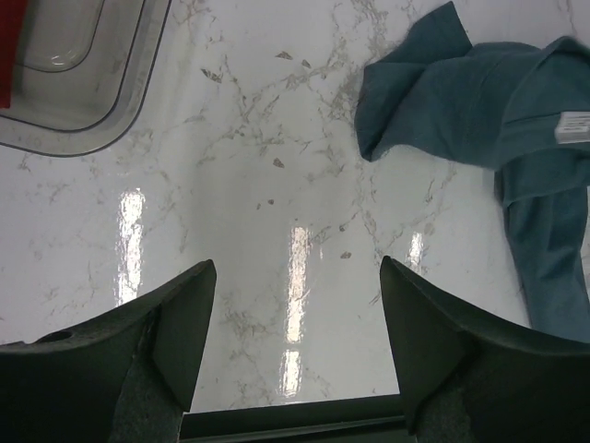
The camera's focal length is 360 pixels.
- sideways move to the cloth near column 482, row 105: right: 13.4 cm
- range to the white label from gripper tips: 28.9 cm
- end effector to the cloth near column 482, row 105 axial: 15.0 cm
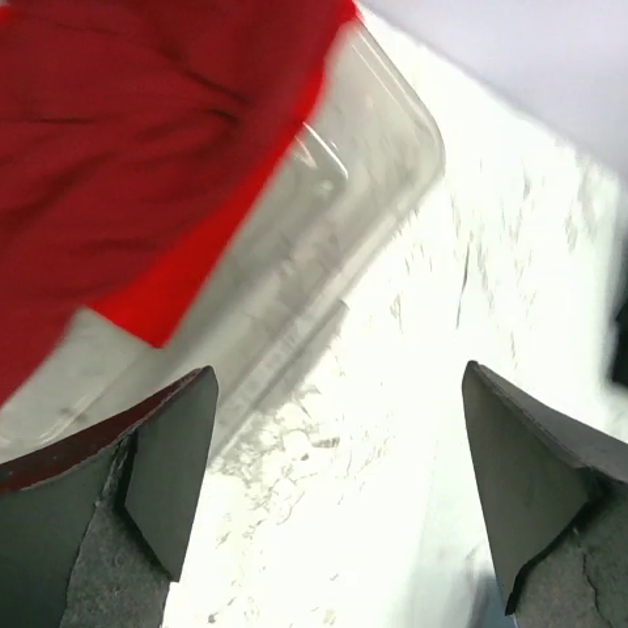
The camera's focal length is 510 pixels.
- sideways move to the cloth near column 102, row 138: left: 14.4 cm
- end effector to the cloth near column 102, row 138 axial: 19.9 cm
